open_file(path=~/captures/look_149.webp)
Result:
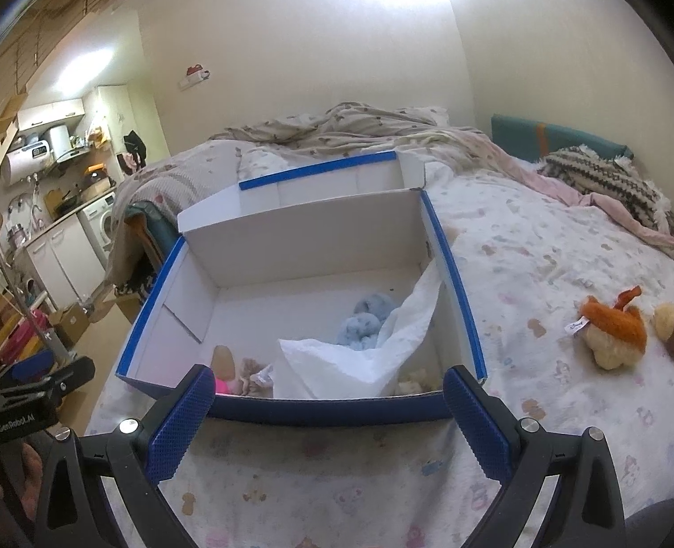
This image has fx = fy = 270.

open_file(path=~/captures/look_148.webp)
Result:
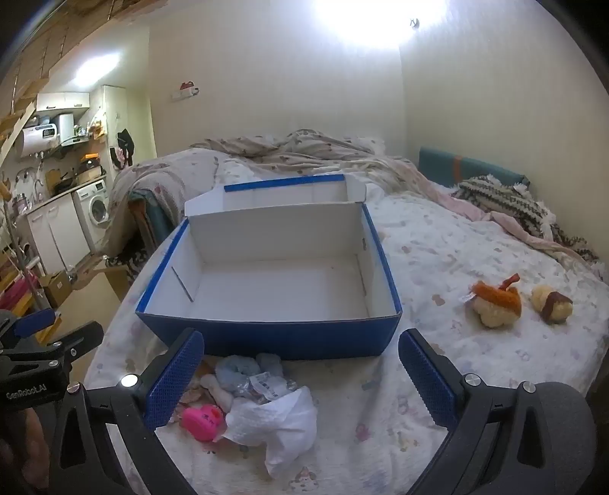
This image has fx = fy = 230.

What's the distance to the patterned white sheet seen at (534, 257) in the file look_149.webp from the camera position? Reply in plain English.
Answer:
The patterned white sheet seen at (534, 257) in the file look_149.webp lies at roughly 0.396 m from the camera.
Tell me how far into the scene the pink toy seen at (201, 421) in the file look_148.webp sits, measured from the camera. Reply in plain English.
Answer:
From where the picture was taken, the pink toy seen at (201, 421) in the file look_148.webp is about 0.197 m away.
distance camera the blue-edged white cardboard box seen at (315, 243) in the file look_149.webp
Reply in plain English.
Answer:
The blue-edged white cardboard box seen at (315, 243) in the file look_149.webp has a depth from the camera of 0.366 m.
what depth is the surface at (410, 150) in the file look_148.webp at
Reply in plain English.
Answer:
The camera is separated from the surface at (410, 150) in the file look_148.webp by 1.654 m.
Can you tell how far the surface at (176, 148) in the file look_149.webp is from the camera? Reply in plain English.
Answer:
Along the camera's viewing axis, the surface at (176, 148) in the file look_149.webp is 1.536 m out.
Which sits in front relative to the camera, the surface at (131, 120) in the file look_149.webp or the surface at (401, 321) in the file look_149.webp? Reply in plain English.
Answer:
Looking at the surface at (131, 120) in the file look_149.webp and the surface at (401, 321) in the file look_149.webp, what sits nearer the lens is the surface at (401, 321) in the file look_149.webp.
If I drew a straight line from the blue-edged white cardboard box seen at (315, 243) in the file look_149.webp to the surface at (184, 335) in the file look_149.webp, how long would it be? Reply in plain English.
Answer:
The blue-edged white cardboard box seen at (315, 243) in the file look_149.webp and the surface at (184, 335) in the file look_149.webp sit about 0.221 m from each other.
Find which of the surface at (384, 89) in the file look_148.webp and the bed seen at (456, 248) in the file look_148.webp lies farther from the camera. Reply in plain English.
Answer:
When the surface at (384, 89) in the file look_148.webp and the bed seen at (456, 248) in the file look_148.webp are compared by camera distance, the farther is the surface at (384, 89) in the file look_148.webp.
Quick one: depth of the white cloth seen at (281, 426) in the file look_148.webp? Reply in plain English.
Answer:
The range from the camera to the white cloth seen at (281, 426) in the file look_148.webp is 0.172 m.
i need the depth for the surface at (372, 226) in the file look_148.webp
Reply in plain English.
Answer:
The scene depth at the surface at (372, 226) in the file look_148.webp is 0.344 m.
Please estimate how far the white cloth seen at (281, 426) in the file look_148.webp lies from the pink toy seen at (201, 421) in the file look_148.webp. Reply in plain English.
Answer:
In the real scene, the white cloth seen at (281, 426) in the file look_148.webp and the pink toy seen at (201, 421) in the file look_148.webp are separated by 0.100 m, point to point.
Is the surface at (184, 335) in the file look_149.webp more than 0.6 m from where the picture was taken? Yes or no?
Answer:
No
